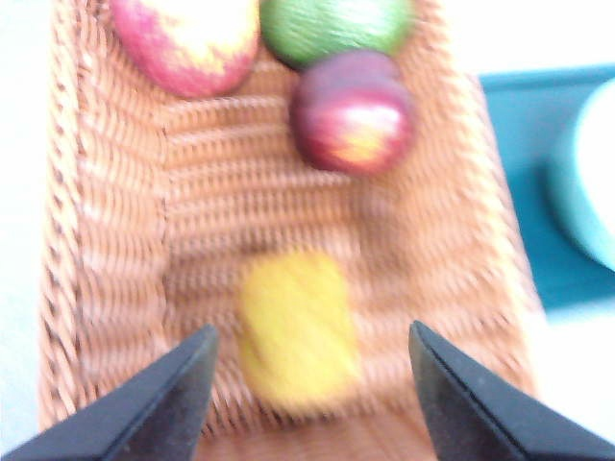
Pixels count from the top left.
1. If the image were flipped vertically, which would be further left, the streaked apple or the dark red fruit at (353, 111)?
the streaked apple
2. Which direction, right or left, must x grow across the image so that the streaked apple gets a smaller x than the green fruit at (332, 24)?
right
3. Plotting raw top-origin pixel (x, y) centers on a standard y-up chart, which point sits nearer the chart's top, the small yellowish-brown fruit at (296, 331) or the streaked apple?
the small yellowish-brown fruit
